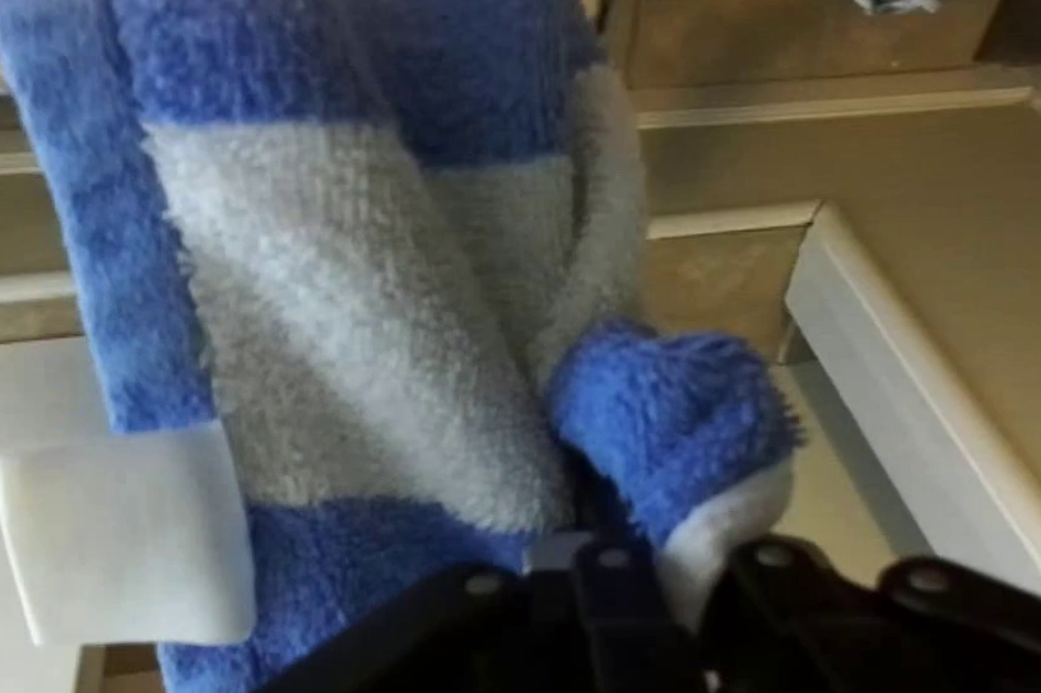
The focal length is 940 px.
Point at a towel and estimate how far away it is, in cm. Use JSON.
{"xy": [452, 352], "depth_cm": 14.9}
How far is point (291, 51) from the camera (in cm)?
14.0
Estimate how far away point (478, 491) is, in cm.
15.3
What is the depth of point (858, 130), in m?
1.470
